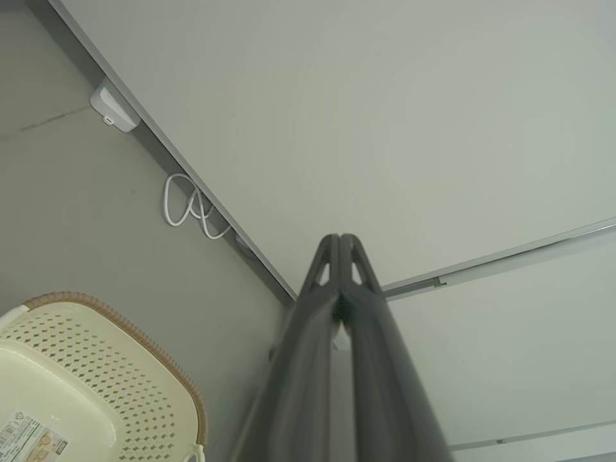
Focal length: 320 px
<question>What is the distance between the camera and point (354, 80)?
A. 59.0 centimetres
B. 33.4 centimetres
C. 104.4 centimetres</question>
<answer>A</answer>
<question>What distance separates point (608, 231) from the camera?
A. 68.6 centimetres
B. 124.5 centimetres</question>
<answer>A</answer>
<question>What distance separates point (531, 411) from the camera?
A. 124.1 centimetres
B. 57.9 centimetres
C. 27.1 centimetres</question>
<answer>A</answer>
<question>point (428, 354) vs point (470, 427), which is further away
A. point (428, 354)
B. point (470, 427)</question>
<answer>B</answer>
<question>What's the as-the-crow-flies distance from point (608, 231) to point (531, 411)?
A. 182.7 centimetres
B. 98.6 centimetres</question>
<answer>B</answer>
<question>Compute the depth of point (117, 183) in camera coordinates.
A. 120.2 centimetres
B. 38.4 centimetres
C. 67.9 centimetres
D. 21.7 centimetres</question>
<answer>C</answer>
